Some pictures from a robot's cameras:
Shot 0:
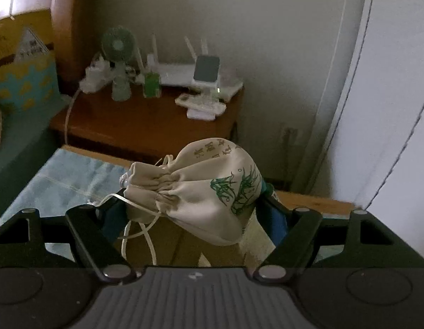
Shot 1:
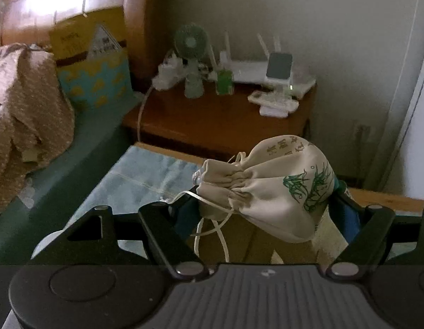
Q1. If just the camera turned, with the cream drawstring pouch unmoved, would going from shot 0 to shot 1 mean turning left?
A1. yes

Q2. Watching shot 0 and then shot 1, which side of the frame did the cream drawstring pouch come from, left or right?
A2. left

